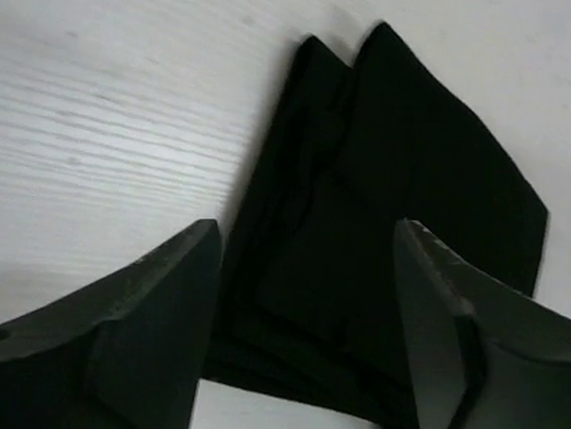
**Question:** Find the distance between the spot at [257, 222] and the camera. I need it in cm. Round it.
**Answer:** Looks like 24 cm.

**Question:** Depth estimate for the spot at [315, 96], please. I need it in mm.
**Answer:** Roughly 262 mm.

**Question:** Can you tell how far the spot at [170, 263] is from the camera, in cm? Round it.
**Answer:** 11 cm from the camera.

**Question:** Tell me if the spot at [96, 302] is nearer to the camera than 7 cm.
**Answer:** Nope

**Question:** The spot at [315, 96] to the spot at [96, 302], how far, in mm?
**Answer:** Approximately 188 mm.

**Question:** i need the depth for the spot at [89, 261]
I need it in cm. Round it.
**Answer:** It's roughly 21 cm from the lens.

